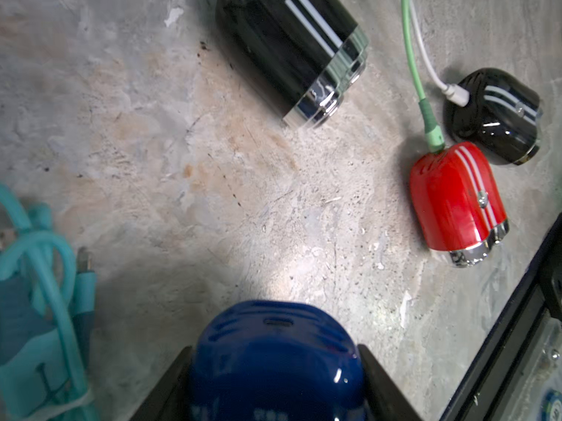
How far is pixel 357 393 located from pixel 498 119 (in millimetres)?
197

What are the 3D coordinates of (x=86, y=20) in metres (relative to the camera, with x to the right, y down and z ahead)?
(-0.079, -0.072, 0.100)

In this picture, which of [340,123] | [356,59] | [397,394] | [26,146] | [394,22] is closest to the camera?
[397,394]

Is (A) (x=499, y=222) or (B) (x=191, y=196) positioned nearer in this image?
(B) (x=191, y=196)

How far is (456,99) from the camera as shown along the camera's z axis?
17.6cm

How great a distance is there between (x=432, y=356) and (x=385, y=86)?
179 mm

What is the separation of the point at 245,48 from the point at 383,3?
0.406ft

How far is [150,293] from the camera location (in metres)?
0.106

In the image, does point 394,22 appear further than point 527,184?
No

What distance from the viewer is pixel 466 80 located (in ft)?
0.620

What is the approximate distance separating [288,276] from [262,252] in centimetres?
2.0

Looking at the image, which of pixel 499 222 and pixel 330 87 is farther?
pixel 499 222

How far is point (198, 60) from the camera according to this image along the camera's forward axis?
0.387 feet

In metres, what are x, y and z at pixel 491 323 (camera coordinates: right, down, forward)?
(0.176, 0.088, 0.212)

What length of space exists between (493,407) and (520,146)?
0.193 m

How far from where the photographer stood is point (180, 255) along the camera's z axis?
0.112m

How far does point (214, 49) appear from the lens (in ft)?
0.398

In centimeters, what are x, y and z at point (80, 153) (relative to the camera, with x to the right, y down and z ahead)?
(-8.0, -2.1, 9.7)

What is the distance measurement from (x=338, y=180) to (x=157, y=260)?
10.5 centimetres

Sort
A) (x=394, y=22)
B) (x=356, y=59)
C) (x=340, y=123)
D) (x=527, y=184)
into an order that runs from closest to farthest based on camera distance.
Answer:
(x=356, y=59) < (x=340, y=123) < (x=394, y=22) < (x=527, y=184)

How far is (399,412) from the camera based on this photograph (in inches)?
2.49

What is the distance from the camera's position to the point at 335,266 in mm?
147

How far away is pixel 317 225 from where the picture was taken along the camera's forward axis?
14.3 cm
